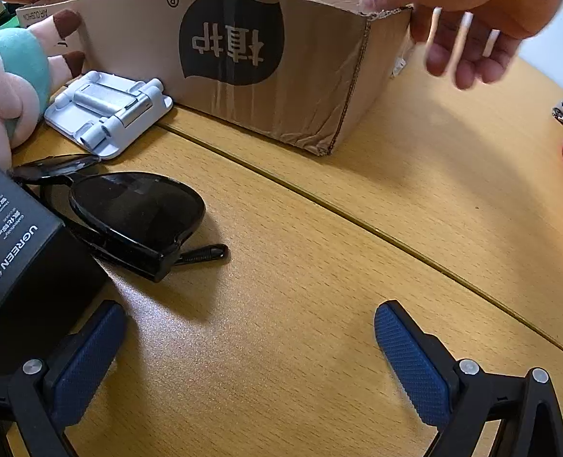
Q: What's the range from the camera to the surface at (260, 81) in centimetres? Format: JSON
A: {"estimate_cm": 13.9}
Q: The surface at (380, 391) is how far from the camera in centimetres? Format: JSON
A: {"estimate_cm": 9.9}
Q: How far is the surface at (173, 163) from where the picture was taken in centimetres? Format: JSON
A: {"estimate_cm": 15.6}
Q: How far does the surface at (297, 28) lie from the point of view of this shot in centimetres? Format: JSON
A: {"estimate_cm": 10.8}
